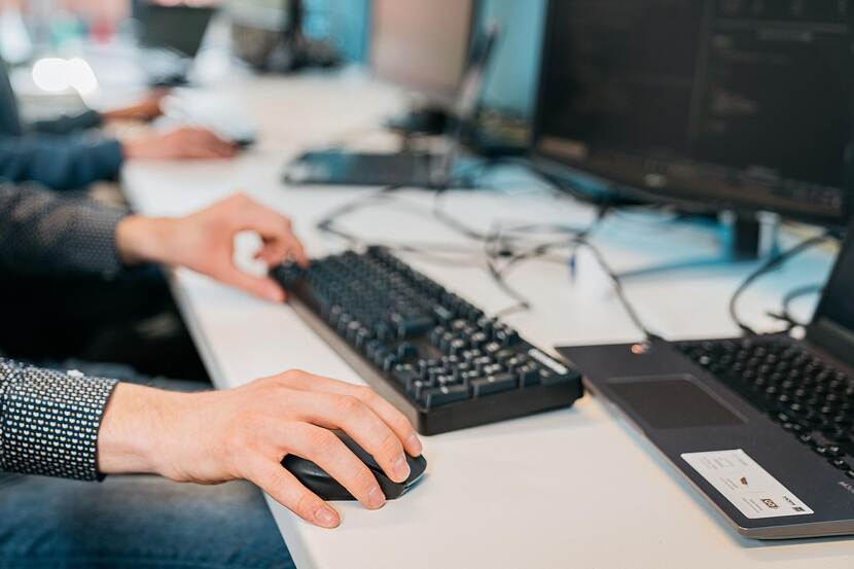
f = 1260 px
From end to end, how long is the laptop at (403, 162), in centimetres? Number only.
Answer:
35.7
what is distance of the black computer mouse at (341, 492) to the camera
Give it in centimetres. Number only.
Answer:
92.3
